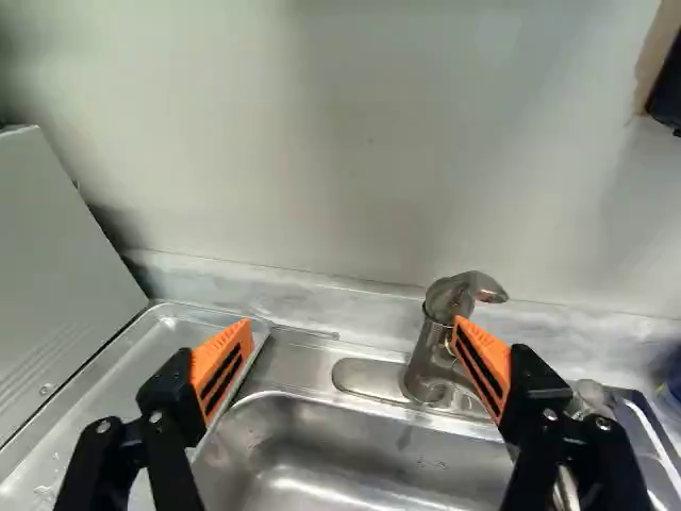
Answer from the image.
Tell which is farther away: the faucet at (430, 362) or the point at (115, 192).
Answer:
point at (115, 192)
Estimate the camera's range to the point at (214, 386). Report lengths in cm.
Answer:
13.3
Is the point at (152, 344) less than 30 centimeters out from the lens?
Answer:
no
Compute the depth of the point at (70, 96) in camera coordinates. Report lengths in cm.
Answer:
31.4
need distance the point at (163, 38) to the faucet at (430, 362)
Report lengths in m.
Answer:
0.453
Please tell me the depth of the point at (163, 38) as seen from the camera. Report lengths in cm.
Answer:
25.9
